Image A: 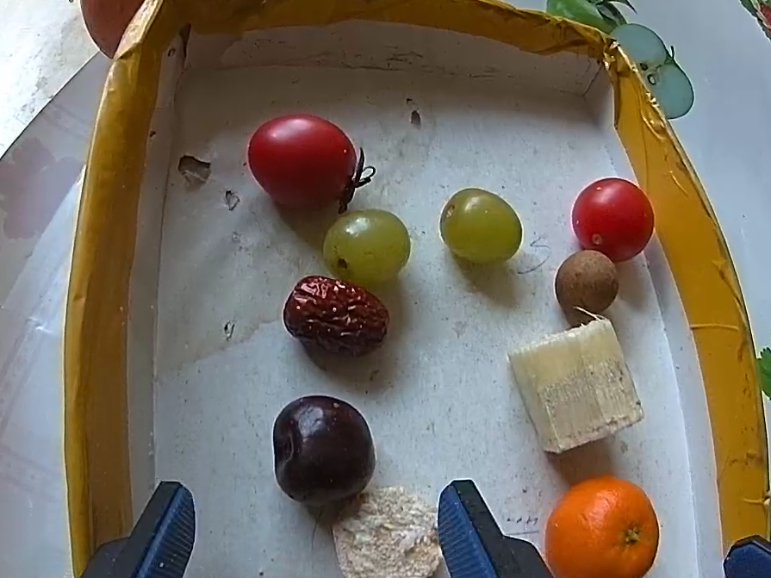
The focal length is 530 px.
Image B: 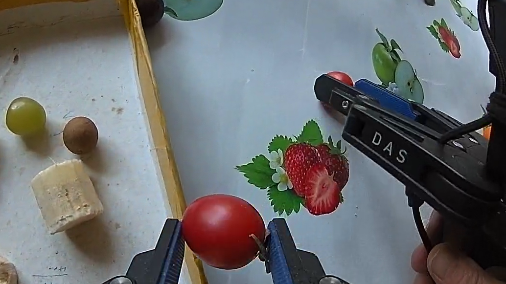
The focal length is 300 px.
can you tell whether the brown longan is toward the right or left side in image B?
left
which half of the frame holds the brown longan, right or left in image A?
right
